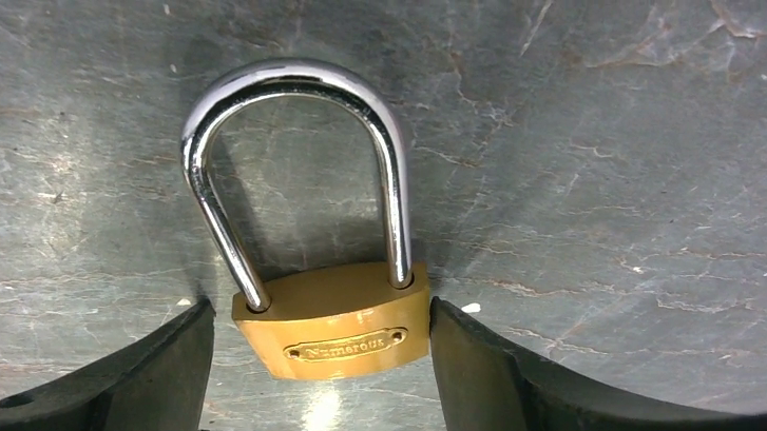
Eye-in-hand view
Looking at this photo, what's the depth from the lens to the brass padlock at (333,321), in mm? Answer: ~128 millimetres
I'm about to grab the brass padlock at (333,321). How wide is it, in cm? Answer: ~5 centimetres
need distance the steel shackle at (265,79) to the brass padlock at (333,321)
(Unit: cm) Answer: ~7 centimetres
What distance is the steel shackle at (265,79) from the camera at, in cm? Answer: ~8 centimetres
